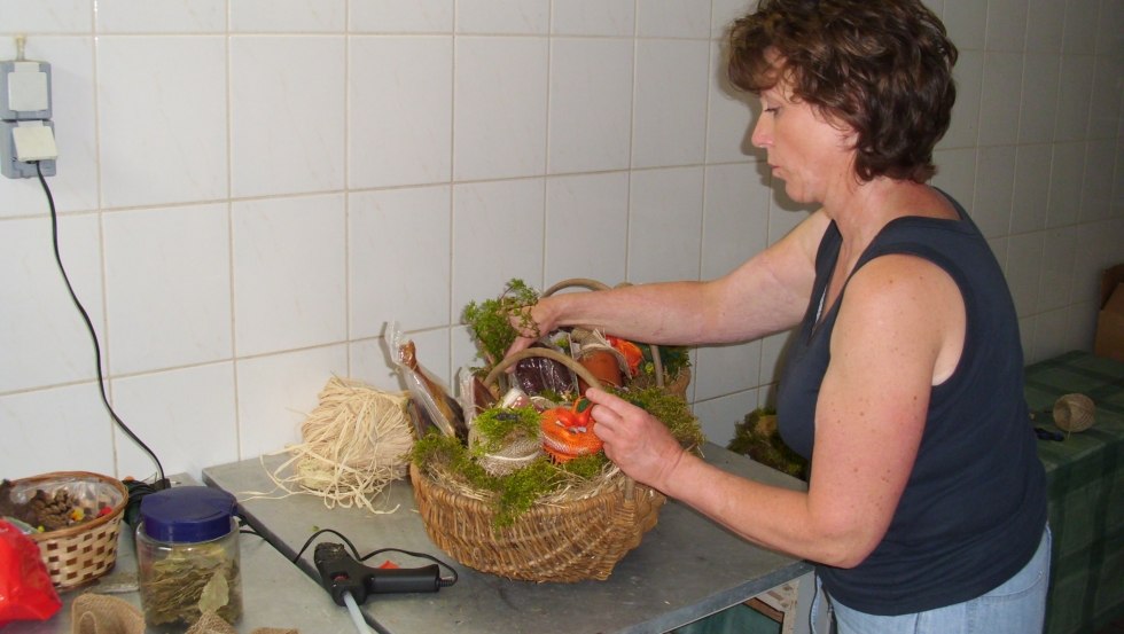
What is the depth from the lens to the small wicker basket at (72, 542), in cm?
138.3
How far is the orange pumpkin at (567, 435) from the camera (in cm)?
140.8
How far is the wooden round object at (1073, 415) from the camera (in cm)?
251.8
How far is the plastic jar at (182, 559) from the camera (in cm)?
127.9
